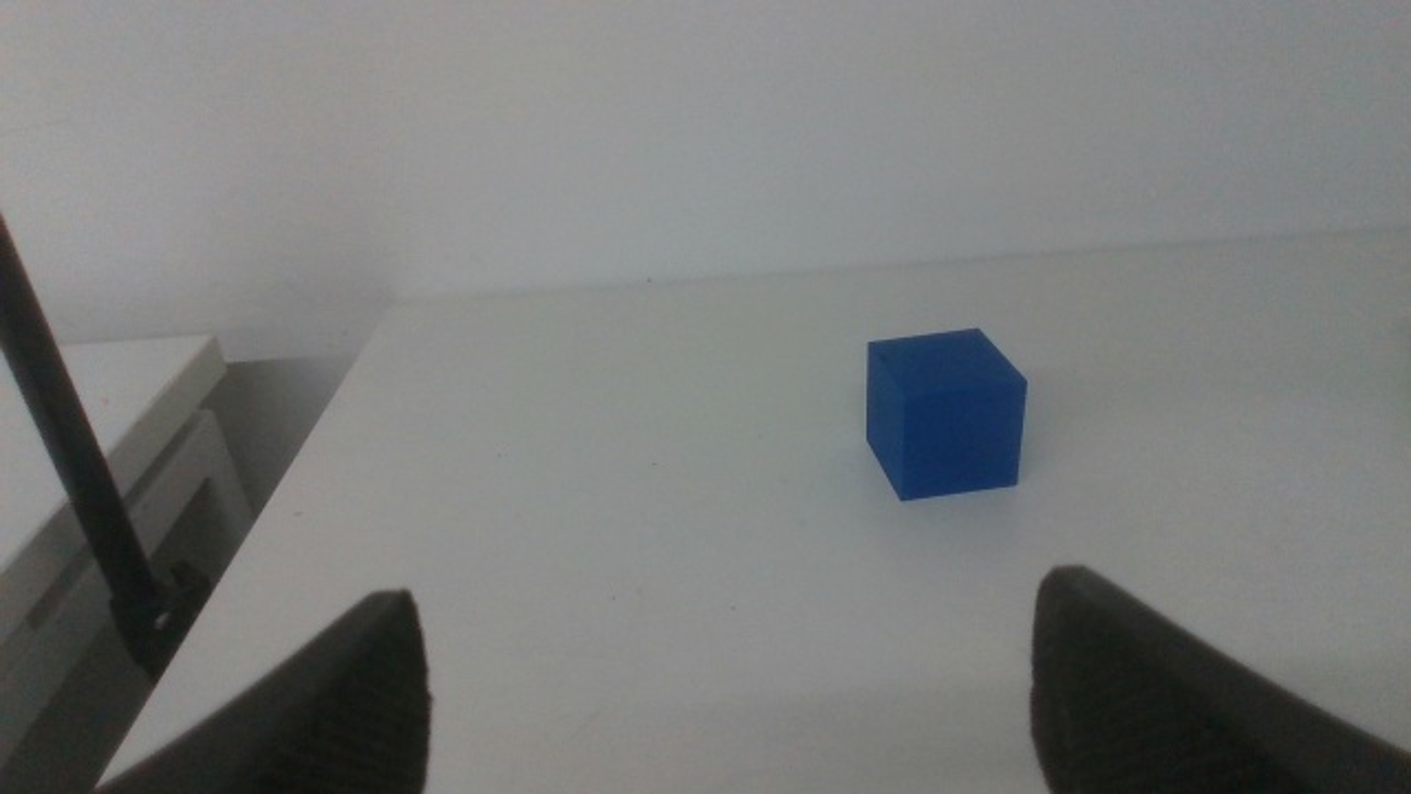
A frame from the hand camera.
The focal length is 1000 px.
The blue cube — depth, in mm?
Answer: 392 mm
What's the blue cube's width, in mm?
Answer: 68 mm
